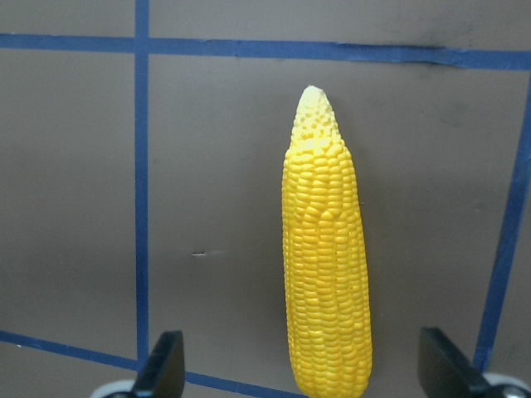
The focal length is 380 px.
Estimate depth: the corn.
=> 20.7 centimeters
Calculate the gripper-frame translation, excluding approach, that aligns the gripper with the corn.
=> 1.8 centimeters right / 2.8 centimeters up
